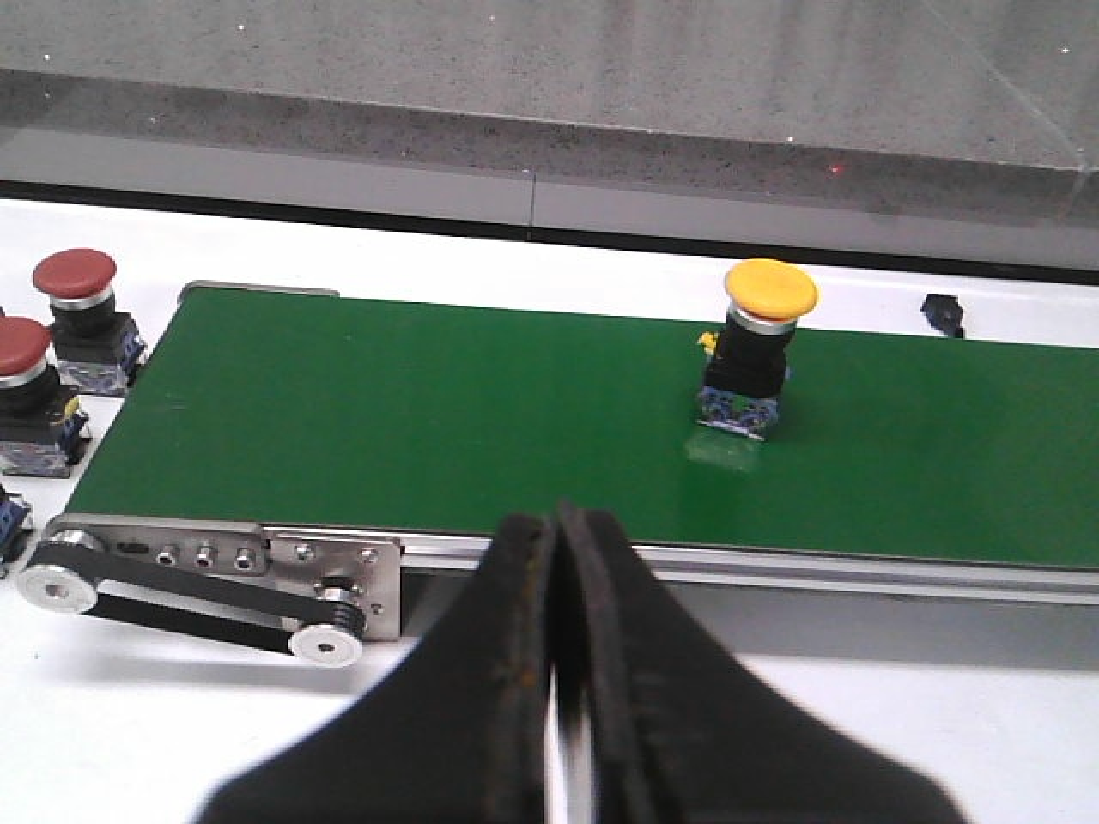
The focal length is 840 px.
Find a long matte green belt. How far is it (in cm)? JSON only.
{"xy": [280, 407], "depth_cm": 37.1}
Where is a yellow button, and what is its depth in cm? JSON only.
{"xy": [773, 290], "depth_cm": 34.9}
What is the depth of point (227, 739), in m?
0.330
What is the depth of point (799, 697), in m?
0.364
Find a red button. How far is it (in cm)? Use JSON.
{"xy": [74, 273], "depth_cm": 42.0}
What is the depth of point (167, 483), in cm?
33.4
